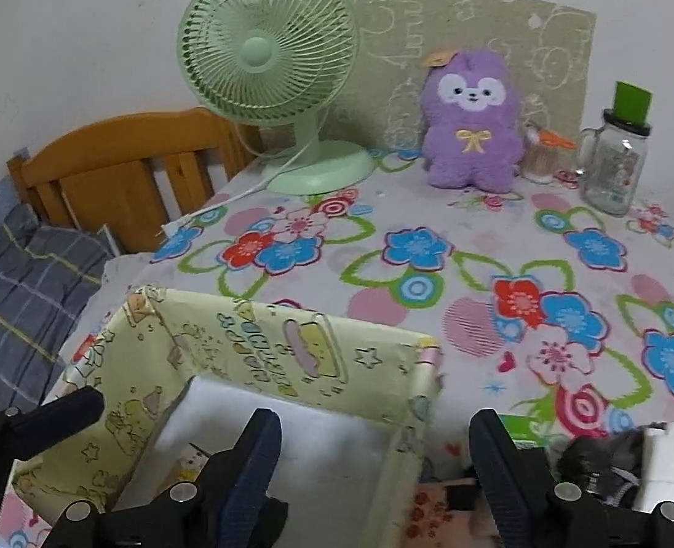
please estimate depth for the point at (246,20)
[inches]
13
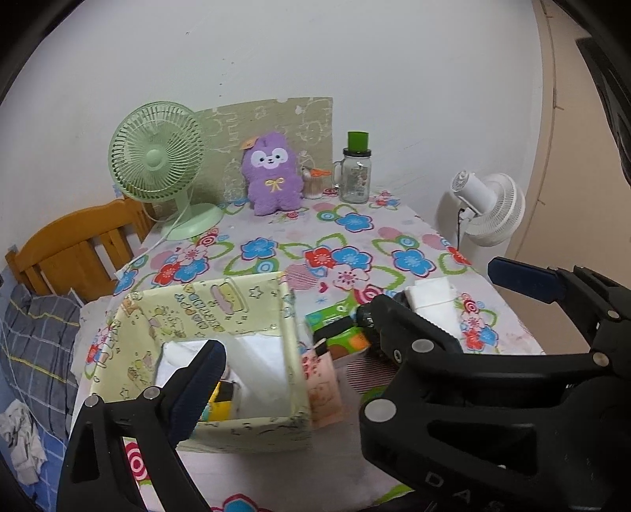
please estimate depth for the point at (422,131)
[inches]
25
